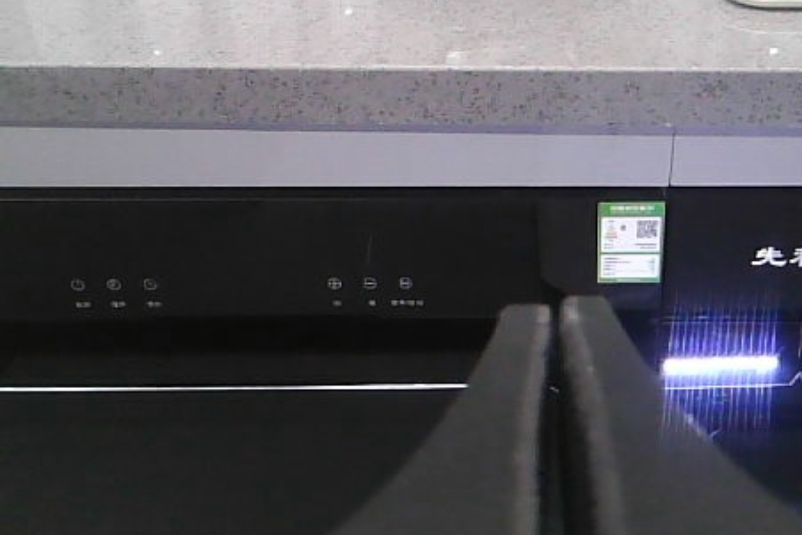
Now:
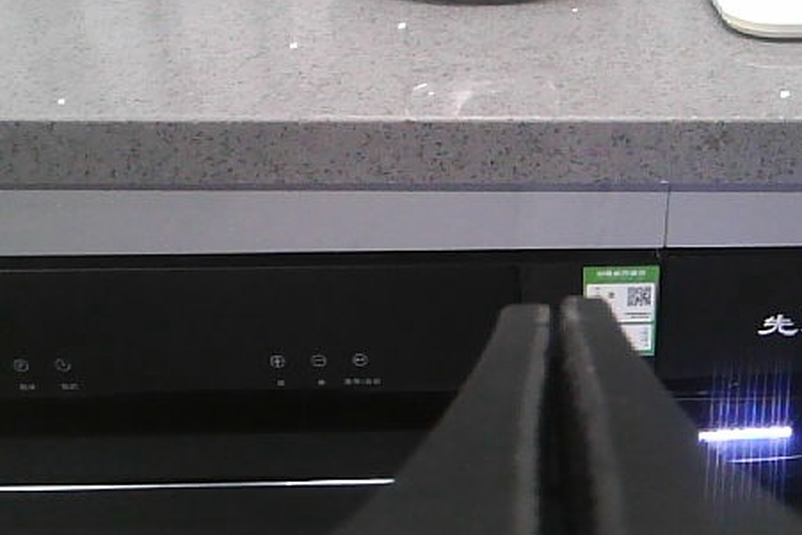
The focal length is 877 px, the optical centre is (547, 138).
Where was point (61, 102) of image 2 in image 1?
[157, 53]
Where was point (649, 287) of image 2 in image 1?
[656, 220]
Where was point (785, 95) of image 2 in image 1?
[774, 51]
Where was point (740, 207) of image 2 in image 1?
[735, 149]
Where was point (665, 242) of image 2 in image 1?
[670, 181]
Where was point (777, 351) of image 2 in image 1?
[768, 281]
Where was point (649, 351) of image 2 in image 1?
[656, 278]
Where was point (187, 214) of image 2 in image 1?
[261, 150]
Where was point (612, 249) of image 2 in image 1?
[623, 187]
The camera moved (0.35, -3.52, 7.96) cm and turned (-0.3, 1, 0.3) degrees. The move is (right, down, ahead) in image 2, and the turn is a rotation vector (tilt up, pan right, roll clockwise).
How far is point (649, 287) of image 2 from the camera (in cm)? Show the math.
Same point in image 1: (656, 220)
Lens distortion: small
Corrected for the turn = (656, 220) rotated by (0.3, -1, -0.3) degrees = (641, 215)
Shift in y = 215 − 287 = -72 px
Pixels from centre = 215 − 138 = 77 px
Depth = (focal length × move down − pixels from centre × move ahead) / shift = (877 × (-3.52) − 77 × 7.96) / (-72) = (-3087.04 − 612.92) / (-72) = -3699.96 / (-72) = 51.4 cm
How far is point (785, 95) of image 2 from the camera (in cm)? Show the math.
Same point in image 1: (774, 51)
Lens distortion: small
Corrected for the turn = (774, 51) rotated by (0.3, -1, -0.3) degrees = (757, 46)
Shift in y = 46 − 95 = -49 px
Pixels from centre = 46 − 138 = -92 px
Depth = (focal length × move down − pixels from centre × move ahead) / shift = (877 × (-3.52) − (-92) × 7.96) / (-49) = (-3087.04 − (-732.32)) / (-49) = -2354.72 / (-49) = 48.1 cm
